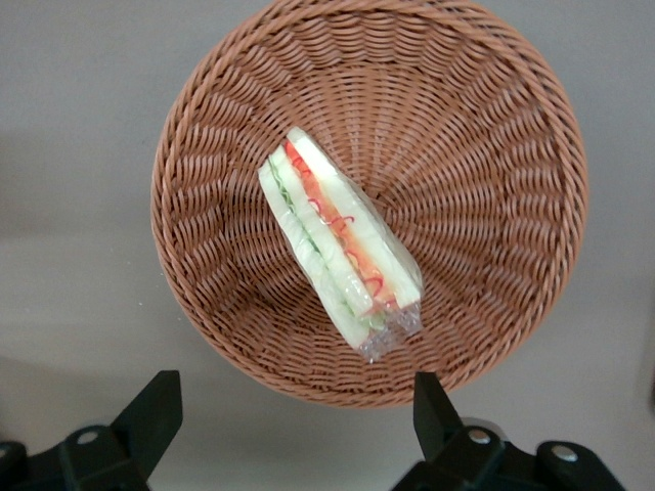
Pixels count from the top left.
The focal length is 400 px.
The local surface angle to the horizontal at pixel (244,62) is 59°.
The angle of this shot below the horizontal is 74°.
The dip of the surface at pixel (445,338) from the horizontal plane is 59°.
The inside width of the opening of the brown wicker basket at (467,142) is 27.6 centimeters.
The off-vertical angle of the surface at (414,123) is 88°.
